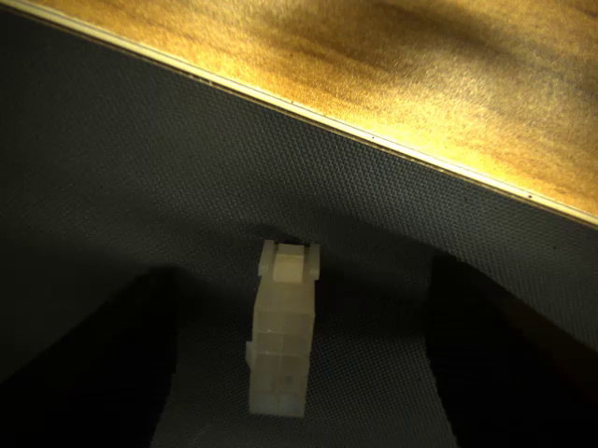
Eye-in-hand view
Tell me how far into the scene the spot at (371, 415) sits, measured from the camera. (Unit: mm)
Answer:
138 mm
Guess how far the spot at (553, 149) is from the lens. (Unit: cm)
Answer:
11.4 cm
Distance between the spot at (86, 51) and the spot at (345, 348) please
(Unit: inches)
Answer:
3.3 in
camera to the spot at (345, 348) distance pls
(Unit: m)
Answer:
0.131 m
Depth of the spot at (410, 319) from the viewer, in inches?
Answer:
5.0 in
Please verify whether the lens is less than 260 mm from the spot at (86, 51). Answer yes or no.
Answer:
yes
